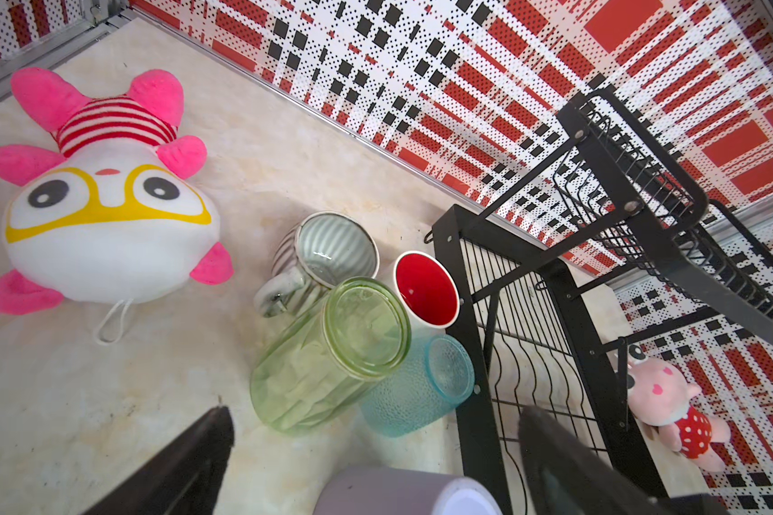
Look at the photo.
Which direction in the camera image, left or right, would you advise sending the gripper so it ends up farther from the teal tumbler?

Left

Because of the black dish rack located at (639,206), which side of the frame is the safe lane, left or right?

Left

